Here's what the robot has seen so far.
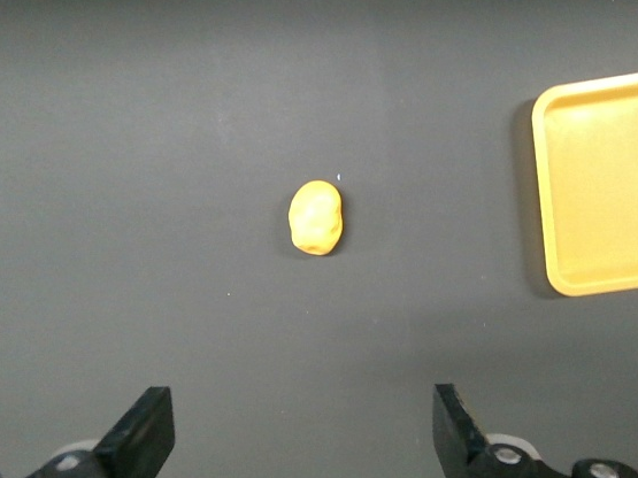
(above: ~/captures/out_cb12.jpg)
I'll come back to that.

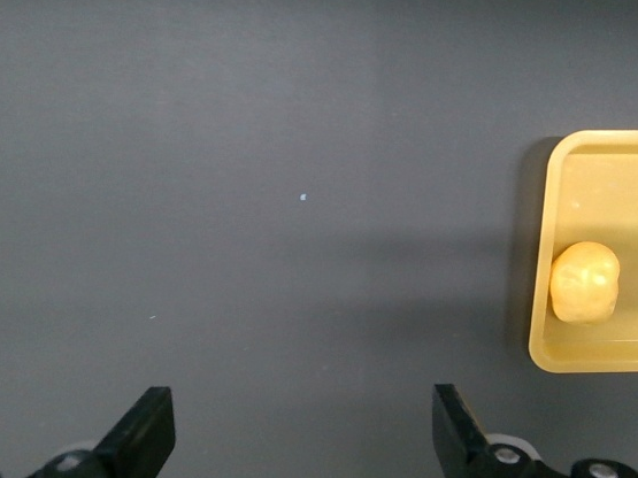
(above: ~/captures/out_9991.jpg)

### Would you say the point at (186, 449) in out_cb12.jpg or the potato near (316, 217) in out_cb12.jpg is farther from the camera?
the point at (186, 449) in out_cb12.jpg

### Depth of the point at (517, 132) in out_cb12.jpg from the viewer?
22.3 inches

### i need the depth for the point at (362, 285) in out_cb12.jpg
23.6 inches

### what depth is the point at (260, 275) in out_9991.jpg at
19.3 inches

